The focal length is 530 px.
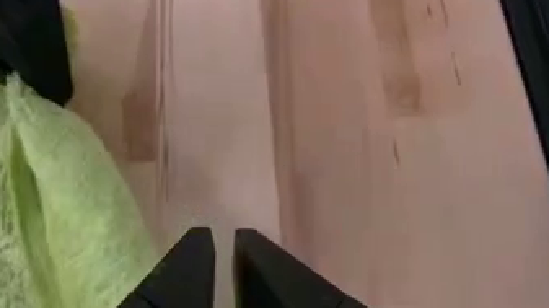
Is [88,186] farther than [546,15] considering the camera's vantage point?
No

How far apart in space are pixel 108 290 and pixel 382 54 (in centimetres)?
13.3

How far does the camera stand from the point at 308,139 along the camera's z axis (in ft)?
0.64

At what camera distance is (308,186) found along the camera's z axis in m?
0.19

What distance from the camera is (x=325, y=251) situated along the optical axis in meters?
0.18

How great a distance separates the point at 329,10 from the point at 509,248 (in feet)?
0.35

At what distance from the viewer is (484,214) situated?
0.19 meters

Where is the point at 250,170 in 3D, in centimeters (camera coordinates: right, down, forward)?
(-0.9, 0.6, 19.0)

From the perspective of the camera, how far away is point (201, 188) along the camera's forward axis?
186 mm

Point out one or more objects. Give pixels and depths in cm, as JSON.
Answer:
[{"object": "small peak", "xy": [25, 106], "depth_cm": 16.7}]

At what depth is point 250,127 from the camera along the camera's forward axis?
196 mm

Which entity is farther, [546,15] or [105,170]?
[546,15]

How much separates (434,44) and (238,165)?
0.09 meters

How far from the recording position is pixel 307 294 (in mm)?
77

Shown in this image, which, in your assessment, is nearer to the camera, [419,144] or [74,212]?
[74,212]

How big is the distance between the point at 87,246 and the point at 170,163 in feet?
0.16

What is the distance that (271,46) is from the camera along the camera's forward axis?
0.685 ft

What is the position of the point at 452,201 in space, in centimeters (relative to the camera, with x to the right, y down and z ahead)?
(5.9, 1.6, 19.0)
